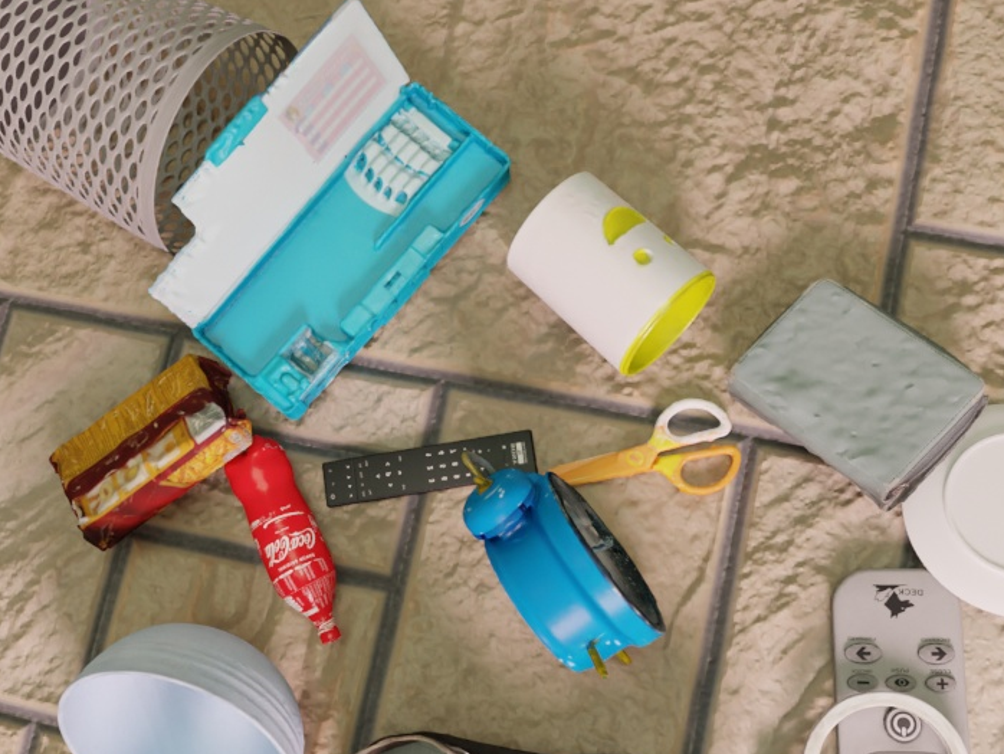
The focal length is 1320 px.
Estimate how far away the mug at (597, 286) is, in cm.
83.0
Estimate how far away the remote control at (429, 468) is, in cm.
86.1
